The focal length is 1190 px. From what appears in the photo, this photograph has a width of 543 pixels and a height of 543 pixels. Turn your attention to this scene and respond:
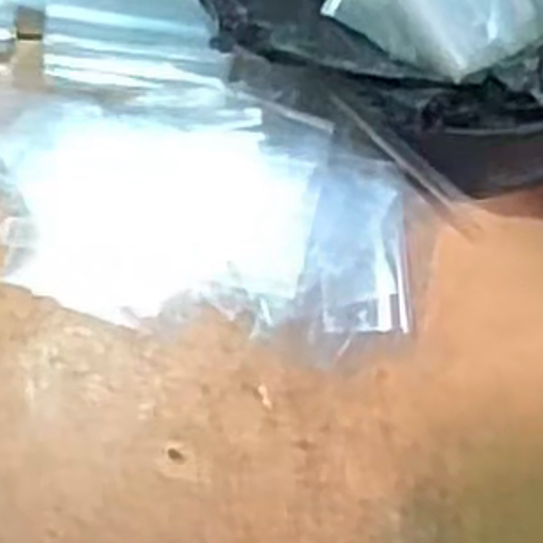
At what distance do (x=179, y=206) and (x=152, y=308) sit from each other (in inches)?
2.59

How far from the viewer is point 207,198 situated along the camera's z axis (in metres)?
0.715

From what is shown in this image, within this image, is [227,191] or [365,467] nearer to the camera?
[365,467]

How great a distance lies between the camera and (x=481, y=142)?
691mm

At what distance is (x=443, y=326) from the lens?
0.685m

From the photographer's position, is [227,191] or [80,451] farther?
[227,191]

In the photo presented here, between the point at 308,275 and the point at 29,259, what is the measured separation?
0.534 ft

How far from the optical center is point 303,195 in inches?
28.00

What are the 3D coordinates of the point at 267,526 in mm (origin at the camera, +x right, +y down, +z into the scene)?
(-2, 130, 628)

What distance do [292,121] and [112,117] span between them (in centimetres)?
11.5

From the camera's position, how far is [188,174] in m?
0.721

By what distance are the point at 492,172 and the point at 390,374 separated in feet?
0.442

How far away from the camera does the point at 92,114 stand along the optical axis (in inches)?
28.88

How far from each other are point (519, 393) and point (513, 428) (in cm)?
2.1

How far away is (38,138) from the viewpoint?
28.51 inches

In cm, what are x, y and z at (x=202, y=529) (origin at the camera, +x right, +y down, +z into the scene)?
(-3.6, 13.1, 62.6)

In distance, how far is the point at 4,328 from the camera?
671 millimetres

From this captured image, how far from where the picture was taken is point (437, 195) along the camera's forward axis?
2.323 ft

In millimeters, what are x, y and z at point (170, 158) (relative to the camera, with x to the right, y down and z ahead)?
(-62, -69, 725)

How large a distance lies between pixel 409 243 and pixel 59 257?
20.5 centimetres
